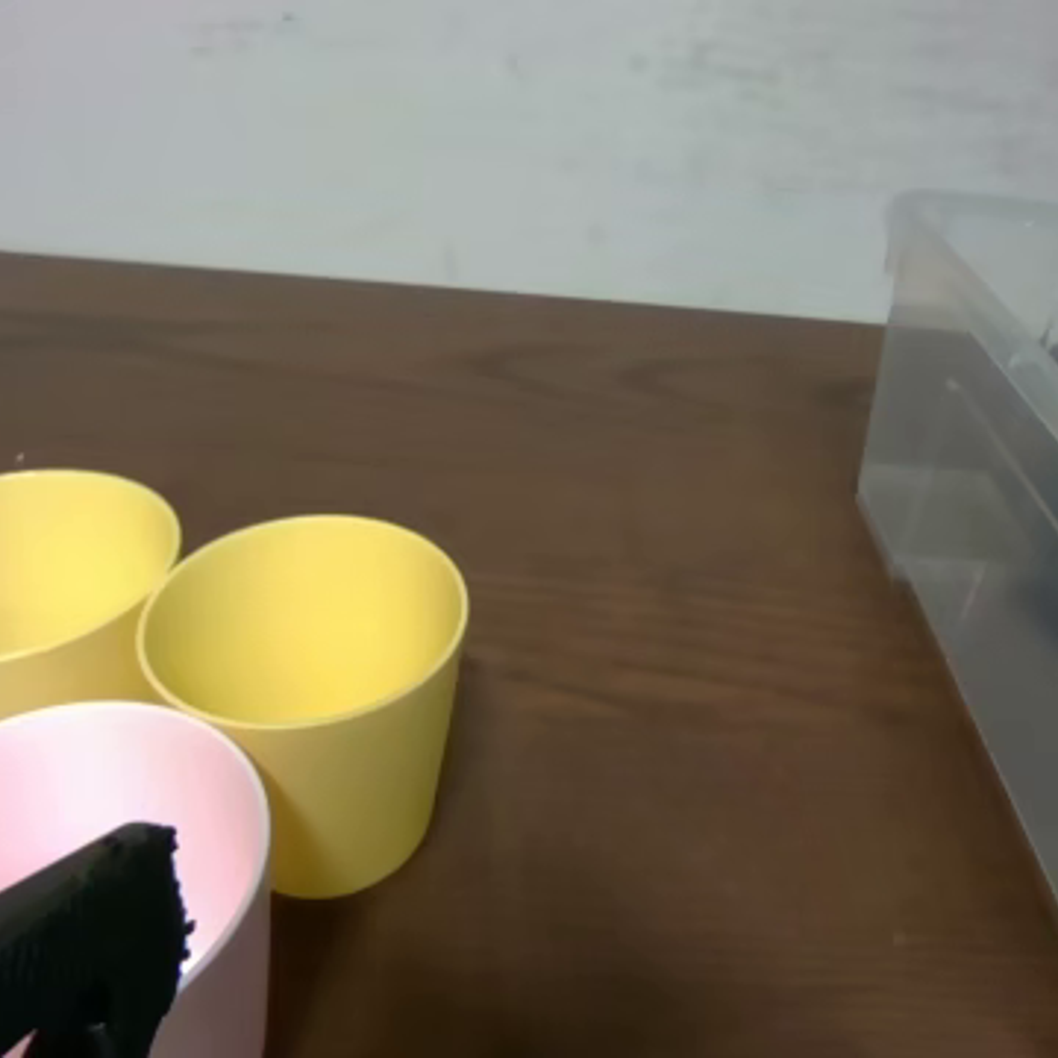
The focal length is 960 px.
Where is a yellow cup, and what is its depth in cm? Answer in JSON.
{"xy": [307, 618], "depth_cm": 27.4}
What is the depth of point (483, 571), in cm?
38.4
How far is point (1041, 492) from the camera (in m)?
0.275
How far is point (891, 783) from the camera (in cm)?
31.8
